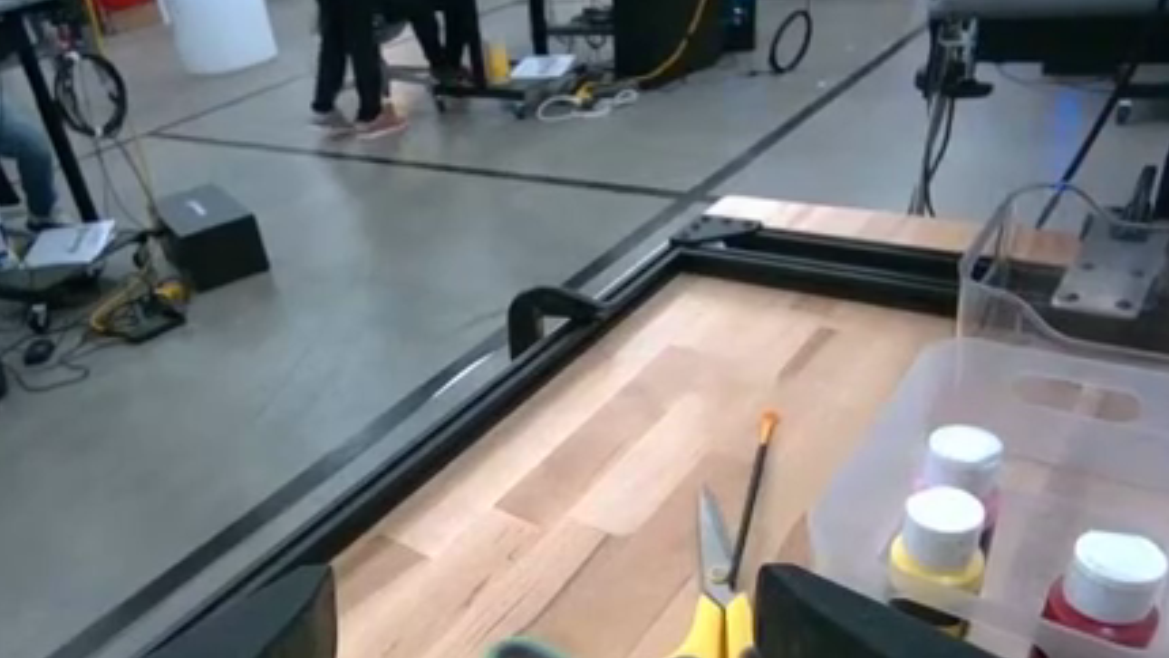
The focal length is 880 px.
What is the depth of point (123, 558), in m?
2.025
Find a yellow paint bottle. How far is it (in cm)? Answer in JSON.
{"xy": [936, 566], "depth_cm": 33.8}
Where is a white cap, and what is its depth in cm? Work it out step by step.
Position in the image: (1118, 572)
Edge pixels: (1100, 621), (1128, 536)
Apparent size = sqrt((1128 - 1100)^2 + (621 - 536)^2) = 89 px
Real size ≈ 3.2 cm
Depth = focal length * real size / apparent size = 880 * 3.2 / 89 = 31.6 cm
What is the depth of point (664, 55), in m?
4.841
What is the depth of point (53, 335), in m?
3.197
